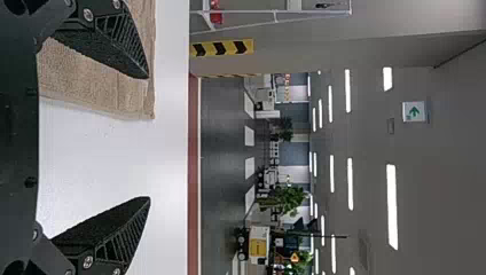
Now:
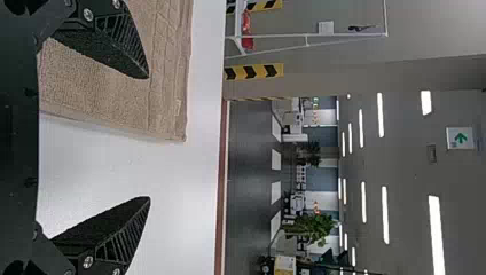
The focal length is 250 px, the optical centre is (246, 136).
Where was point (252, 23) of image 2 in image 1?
out of view
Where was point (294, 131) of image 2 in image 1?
[266, 107]
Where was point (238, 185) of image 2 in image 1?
[212, 162]
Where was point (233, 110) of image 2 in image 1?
[205, 87]
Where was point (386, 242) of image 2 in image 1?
[351, 209]
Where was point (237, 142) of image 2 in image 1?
[210, 119]
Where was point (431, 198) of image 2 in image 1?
[389, 167]
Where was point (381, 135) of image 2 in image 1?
[348, 111]
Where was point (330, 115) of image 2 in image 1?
[302, 91]
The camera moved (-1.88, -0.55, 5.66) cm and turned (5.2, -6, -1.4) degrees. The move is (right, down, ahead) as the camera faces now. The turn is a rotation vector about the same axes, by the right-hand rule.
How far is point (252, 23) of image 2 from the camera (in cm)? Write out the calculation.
Same point in image 1: out of view, so can't triangulate
Depth ≈ 232.4 cm
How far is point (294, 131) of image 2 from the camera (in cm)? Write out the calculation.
Same point in image 1: (266, 107)
Lens distortion: small
Corrected for the turn = (266, 107) rotated by (-5.2, 6, 1.4) degrees = (293, 130)
Disparity in x = 293 − 294 = -1 px, too small to triangulate
Depth ≈ 937.8 cm
